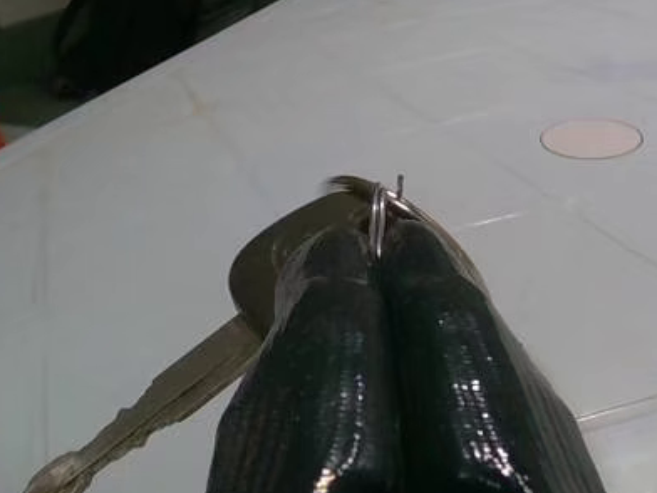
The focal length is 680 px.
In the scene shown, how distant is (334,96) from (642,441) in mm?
324

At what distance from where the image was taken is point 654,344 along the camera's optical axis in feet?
0.694

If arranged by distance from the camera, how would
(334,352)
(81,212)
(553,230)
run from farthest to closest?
(81,212)
(553,230)
(334,352)

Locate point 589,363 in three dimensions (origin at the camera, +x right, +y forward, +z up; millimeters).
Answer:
(79, 209, -35)

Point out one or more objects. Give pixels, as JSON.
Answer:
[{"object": "ring", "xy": [381, 208]}]

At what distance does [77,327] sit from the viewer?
0.268 m

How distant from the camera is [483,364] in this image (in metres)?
0.064

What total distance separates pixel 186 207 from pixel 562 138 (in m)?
0.194

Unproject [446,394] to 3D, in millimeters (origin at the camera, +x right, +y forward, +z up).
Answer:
(11, 62, -13)

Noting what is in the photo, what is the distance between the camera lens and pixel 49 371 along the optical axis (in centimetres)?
24.7

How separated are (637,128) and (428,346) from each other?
1.046ft

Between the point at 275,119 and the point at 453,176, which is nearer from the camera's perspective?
the point at 453,176

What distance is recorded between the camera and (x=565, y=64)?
1.446ft

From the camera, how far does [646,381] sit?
199 millimetres

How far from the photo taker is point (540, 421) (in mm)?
62

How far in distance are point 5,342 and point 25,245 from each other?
0.082m

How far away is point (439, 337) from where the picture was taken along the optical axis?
6.7 cm

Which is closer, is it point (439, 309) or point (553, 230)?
point (439, 309)
